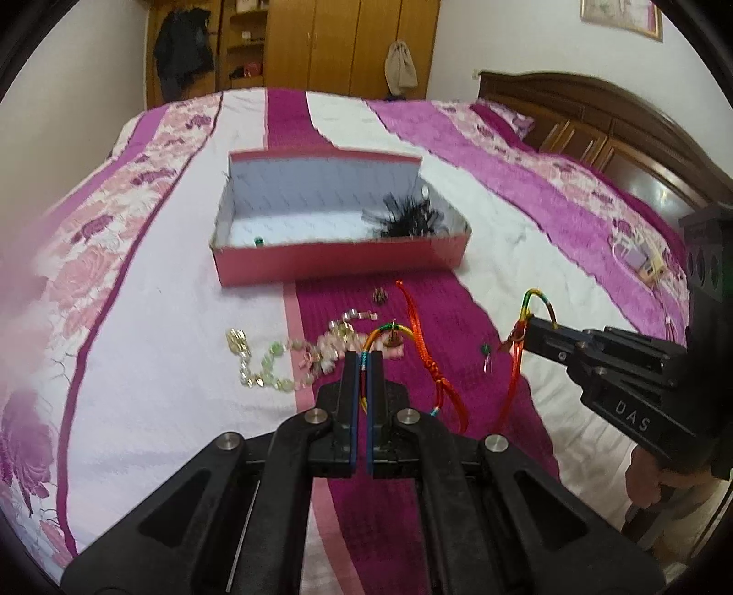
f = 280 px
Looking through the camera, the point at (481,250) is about 349 mm away.
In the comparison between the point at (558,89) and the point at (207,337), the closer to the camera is the point at (207,337).
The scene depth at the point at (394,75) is 2044 mm.
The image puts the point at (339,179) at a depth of 367 mm.
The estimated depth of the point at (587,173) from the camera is 732 mm.
